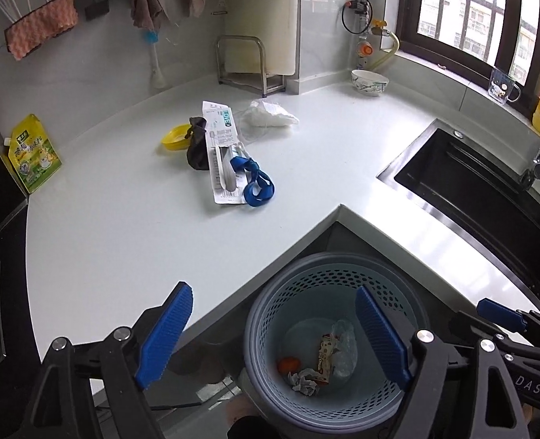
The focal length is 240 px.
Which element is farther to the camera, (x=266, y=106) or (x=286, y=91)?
(x=286, y=91)

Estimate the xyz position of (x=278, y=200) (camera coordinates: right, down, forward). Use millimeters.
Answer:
(12, -27, 343)

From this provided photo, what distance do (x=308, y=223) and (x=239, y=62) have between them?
0.54 meters

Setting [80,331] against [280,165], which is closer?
[80,331]

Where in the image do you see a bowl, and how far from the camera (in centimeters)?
(369, 81), 56.5 centimeters

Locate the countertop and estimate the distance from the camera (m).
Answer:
(124, 257), 0.283 m

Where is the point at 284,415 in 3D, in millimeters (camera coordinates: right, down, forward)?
(16, 234, 220)

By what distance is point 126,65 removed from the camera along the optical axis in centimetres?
46.1

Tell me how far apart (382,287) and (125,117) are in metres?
0.73

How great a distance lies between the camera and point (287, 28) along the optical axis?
1.396 feet

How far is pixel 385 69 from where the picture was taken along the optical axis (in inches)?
25.09

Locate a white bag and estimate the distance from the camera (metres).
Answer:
(270, 116), 0.437 metres

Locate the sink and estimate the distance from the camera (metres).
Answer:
[472, 193], 0.524 metres

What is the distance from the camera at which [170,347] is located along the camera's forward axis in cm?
8.3

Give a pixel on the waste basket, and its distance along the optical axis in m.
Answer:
(314, 284), 0.405 m

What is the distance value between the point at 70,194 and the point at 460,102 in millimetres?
1050

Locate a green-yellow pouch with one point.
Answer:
[35,154]

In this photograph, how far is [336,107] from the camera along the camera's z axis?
1.804 ft

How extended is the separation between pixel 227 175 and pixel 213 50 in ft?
1.77

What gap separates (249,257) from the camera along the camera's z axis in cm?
28.3

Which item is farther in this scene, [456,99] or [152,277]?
[456,99]

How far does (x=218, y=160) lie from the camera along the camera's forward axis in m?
0.35

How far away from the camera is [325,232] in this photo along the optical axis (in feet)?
1.22
